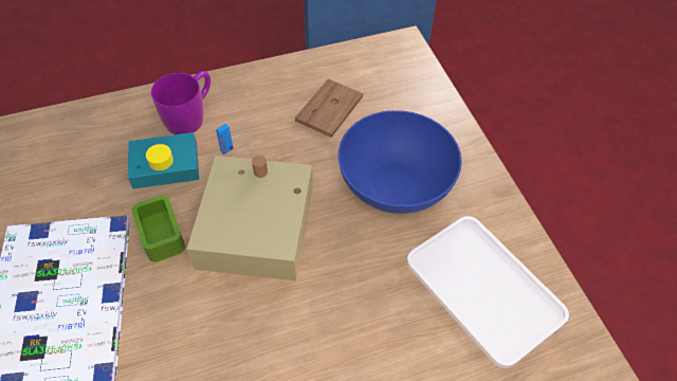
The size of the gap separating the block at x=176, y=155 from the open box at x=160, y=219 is 0.05 meters.
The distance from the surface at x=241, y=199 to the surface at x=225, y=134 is 0.14 meters.
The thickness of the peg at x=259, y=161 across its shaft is 0.02 meters.
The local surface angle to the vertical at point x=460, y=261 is 90°.
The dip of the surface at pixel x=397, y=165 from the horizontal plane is 2°.
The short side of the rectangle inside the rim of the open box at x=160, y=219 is 0.04 meters.
